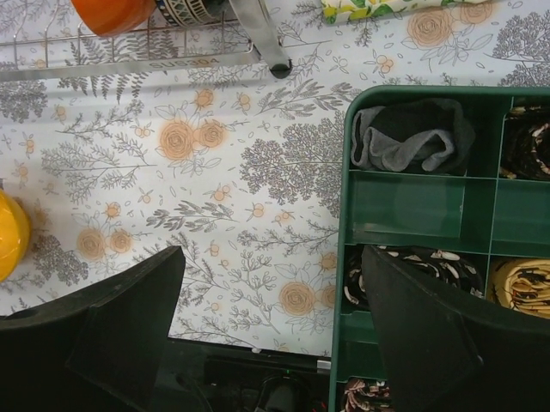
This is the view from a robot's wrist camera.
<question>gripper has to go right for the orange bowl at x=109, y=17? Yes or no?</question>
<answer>No.</answer>
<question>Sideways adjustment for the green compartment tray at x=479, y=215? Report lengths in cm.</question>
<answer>17.5 to the right</answer>
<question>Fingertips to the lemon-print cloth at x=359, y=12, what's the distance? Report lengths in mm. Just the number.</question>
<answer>270</answer>
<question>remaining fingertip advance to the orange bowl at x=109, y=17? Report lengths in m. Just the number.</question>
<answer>0.213</answer>
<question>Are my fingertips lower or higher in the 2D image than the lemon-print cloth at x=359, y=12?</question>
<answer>Lower.</answer>
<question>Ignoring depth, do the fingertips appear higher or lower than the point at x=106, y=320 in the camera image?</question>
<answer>Higher.</answer>
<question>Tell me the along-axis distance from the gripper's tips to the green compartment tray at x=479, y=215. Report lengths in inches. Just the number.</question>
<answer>3.9</answer>
